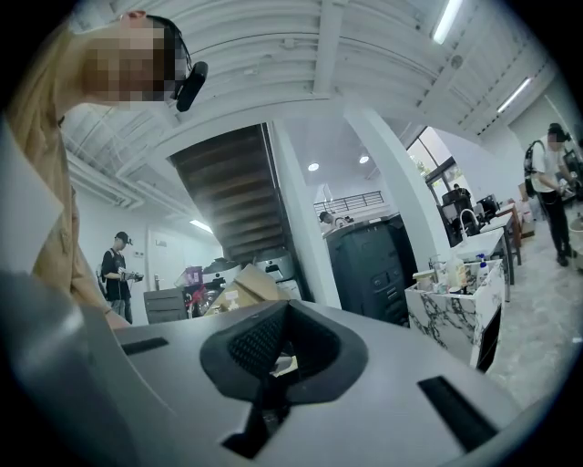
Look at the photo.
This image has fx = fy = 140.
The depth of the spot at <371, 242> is 1.02 m.
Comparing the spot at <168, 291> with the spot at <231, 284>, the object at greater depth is the spot at <168, 291>.
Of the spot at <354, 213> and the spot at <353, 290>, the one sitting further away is the spot at <354, 213>.
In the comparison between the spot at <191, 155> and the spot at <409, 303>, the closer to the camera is the spot at <409, 303>.
